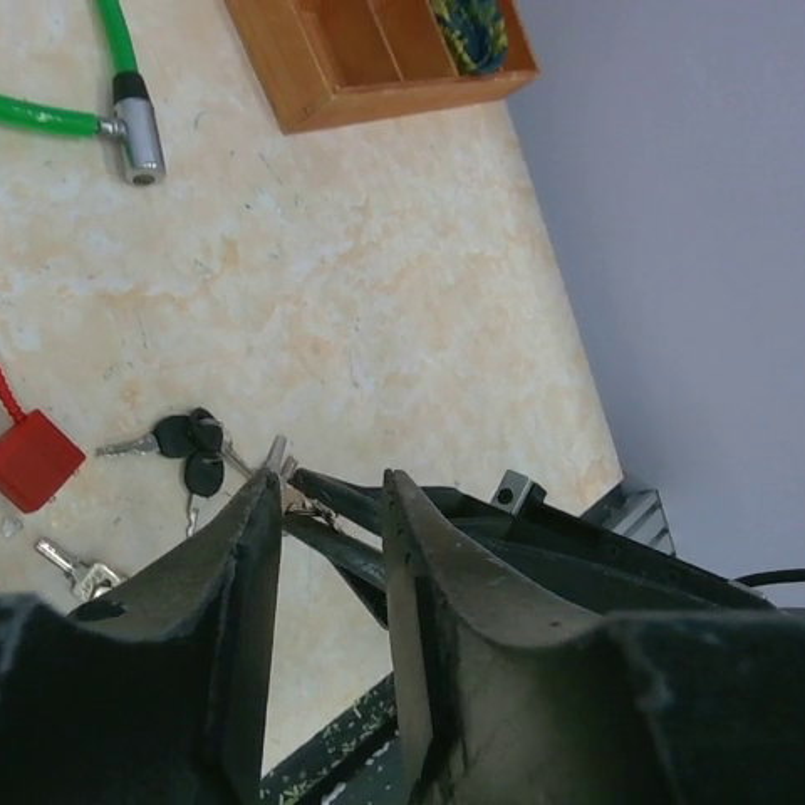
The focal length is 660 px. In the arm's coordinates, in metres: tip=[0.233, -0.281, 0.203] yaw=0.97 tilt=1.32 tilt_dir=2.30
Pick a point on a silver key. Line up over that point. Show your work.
Silver key: pixel (91, 579)
Where the gripper would land: (48, 561)
Error right in the image ≈ 0.019 m
Error up in the image ≈ -0.006 m
Image right, in the arm's axes = (cos(yaw), sin(yaw)) = (cos(0.97), sin(0.97)) = (0.565, 0.825)
Image up, in the arm's axes = (-sin(yaw), cos(yaw)) = (-0.825, 0.565)
Move = error right × image right + error up × image up = 0.019 × (0.565, 0.825) + (-0.006) × (-0.825, 0.565) = (0.016, 0.012) m
Target = tip + move = (0.233, -0.281) + (0.016, 0.012) = (0.249, -0.269) m
Length of the move = √(0.016² + 0.012²) = 0.02000 m
Lined up to begin with (within 0.02 m)? 0.02000 ≥ 0.02, so no
